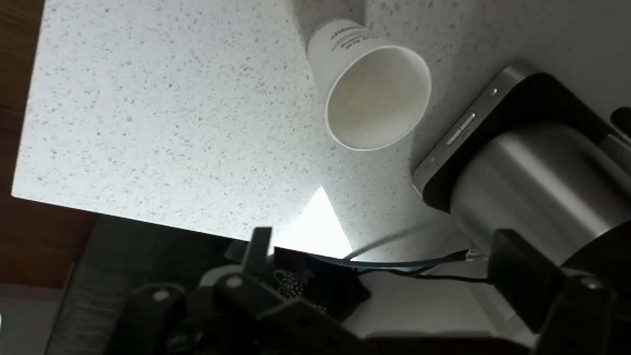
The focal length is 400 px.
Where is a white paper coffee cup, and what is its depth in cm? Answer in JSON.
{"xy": [371, 75], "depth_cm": 32.9}
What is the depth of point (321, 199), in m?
0.46
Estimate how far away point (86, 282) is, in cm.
110.2
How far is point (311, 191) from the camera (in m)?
0.45
